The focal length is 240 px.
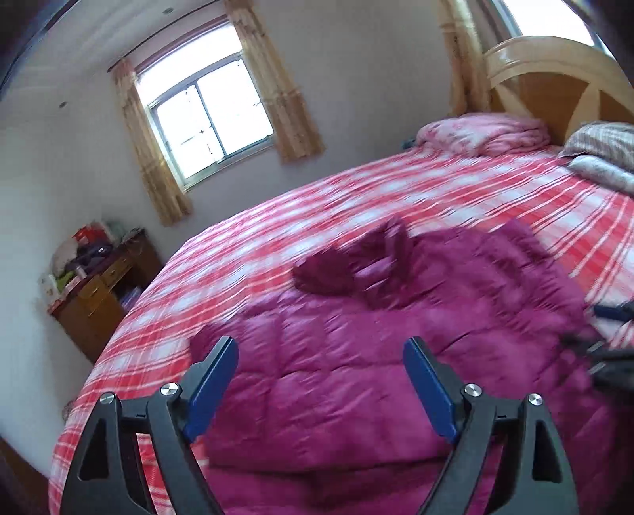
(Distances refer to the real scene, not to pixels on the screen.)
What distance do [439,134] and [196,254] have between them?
1125 millimetres

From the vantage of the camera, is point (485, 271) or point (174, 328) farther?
point (174, 328)

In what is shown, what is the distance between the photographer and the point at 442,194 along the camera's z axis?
1.696ft

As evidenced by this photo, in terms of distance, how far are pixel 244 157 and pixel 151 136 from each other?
91.0cm

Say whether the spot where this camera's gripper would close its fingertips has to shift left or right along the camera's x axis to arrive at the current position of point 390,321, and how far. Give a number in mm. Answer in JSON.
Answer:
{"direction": "right", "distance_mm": 74}

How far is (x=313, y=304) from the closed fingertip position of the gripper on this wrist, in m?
0.17

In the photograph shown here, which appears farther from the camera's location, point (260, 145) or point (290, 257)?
point (260, 145)

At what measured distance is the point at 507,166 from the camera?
1.731 ft

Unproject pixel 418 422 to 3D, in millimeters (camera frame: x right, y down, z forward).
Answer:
(68, 103, 136)

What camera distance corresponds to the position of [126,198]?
1.74 metres

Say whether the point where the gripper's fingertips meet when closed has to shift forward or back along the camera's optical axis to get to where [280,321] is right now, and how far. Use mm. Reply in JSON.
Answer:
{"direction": "forward", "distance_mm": 154}

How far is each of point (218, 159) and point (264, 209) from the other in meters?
1.24

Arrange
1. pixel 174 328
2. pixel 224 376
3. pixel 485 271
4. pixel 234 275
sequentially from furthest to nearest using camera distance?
1. pixel 234 275
2. pixel 174 328
3. pixel 485 271
4. pixel 224 376

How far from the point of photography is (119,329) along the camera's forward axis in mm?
571

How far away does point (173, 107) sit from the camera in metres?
1.53

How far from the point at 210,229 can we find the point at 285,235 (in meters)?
0.75

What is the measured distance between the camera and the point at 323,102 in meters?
1.62

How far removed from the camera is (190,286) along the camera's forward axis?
60.4 cm

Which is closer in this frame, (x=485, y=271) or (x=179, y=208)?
(x=485, y=271)

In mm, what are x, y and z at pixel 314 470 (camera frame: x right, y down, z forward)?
(-3, 141, 133)

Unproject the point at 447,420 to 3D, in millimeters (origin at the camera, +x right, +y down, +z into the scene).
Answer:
(42, 48, 61)

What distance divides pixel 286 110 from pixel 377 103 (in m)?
0.77

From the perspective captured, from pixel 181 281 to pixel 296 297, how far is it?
1.721ft

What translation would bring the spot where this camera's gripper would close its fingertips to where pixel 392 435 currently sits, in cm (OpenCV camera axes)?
(5.0, 7.5, 0.4)

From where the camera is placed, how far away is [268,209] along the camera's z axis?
1.02 m

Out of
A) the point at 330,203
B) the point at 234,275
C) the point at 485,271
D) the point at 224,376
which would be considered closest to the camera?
the point at 224,376

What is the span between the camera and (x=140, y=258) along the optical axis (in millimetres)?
1773
